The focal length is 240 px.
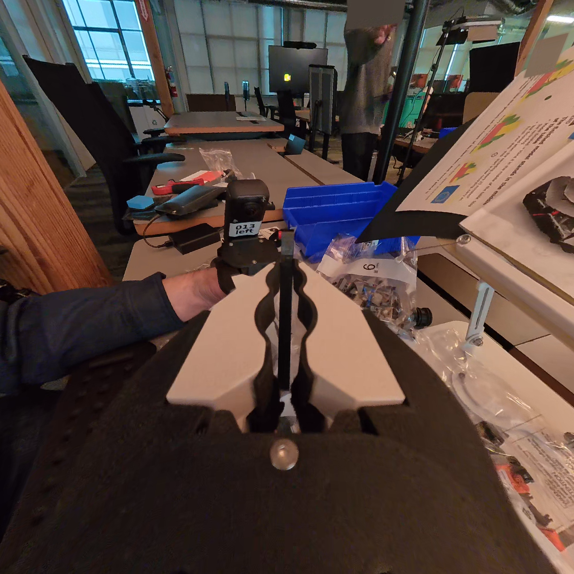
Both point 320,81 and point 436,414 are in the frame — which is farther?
point 320,81

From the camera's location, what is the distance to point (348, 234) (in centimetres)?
49.4

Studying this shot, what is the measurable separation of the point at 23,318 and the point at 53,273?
27.5 centimetres

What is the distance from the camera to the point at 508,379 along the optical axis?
1.058ft

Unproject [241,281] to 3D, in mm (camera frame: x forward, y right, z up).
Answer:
(273, -52, 6)

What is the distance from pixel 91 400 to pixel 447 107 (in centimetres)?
361.8

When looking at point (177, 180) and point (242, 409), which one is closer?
point (242, 409)

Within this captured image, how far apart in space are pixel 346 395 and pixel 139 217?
0.72 m

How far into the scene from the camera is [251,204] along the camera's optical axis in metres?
0.26

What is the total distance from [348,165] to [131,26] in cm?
609.9

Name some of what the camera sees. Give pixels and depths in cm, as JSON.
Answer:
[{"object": "long black Lego beam", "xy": [285, 326], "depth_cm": 14.9}, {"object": "red pin", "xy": [280, 233], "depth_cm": 15.5}, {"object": "white stand", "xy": [514, 283], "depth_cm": 20.8}, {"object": "blue bin", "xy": [335, 211], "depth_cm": 67.7}]

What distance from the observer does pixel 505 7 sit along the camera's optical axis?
4726mm

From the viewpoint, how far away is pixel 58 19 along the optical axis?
369.9 centimetres

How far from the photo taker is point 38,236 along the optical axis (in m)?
0.47

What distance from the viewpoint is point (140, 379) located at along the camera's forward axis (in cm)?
6.8

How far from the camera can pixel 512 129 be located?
0.31 m

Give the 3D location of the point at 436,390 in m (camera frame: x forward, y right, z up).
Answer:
(0.066, 0.041, -0.028)

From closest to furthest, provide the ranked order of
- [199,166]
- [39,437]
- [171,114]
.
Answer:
[39,437] < [199,166] < [171,114]
